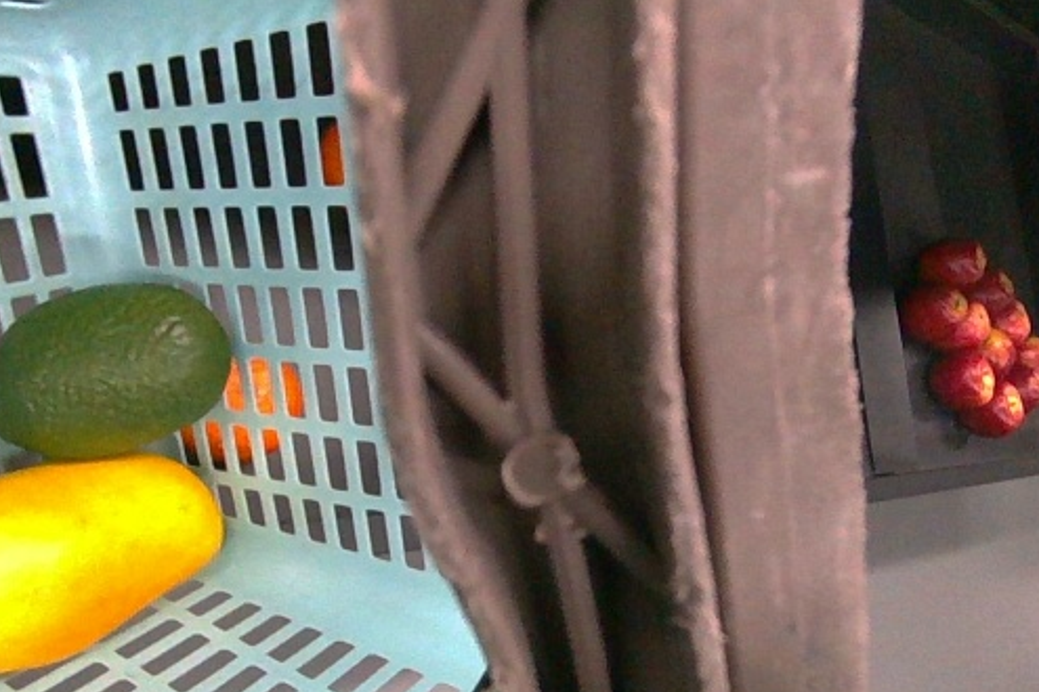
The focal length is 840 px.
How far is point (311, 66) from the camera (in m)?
0.26
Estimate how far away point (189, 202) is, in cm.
29.2
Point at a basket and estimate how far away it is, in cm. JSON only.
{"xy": [110, 105], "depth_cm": 29.5}
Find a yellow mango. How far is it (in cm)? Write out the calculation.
Location: (3, 577)
Endpoints: (21, 470), (68, 658)
Size in the image = sqrt((68 - 21)**2 + (658 - 470)**2) = 194 px
True size ~ 6.1 cm
Distance from the camera = focal length * true size / size in the image = 840 * 6.1 / 194 = 26.4 cm
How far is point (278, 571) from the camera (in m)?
0.31
